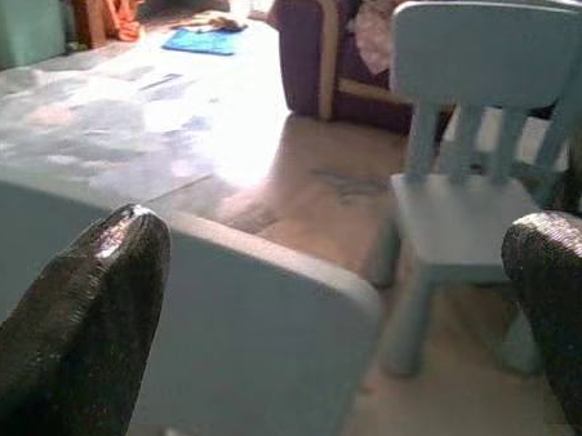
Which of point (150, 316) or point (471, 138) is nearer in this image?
point (150, 316)

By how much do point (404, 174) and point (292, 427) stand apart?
2.541 ft

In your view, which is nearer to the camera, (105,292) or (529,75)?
(105,292)

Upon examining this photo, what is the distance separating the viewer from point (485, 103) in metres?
0.989

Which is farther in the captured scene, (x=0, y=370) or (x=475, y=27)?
(x=475, y=27)

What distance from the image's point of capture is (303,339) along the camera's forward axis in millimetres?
346

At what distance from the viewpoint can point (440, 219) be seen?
3.172 feet

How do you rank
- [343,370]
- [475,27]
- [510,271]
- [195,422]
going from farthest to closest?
[475,27], [195,422], [343,370], [510,271]

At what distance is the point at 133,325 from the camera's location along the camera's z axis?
0.275 ft

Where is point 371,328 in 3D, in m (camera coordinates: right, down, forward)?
(0.050, 0.068, 0.327)

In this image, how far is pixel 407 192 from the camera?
103.9 cm

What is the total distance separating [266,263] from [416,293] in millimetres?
637

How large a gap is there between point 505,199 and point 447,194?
114mm

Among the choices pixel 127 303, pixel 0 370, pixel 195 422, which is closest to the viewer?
pixel 0 370

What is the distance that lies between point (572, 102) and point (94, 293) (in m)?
1.127

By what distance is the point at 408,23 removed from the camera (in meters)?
0.897

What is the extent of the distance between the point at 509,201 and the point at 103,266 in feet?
3.477

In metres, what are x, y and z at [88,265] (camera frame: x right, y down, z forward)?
(-0.029, 0.007, 0.076)

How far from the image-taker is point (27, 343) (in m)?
0.063

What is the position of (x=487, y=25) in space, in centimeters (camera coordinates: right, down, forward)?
(34.6, -33.9, 90.4)

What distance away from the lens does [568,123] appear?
1.049 m

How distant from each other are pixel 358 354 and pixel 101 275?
0.925ft

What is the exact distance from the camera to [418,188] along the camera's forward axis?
3.438 feet
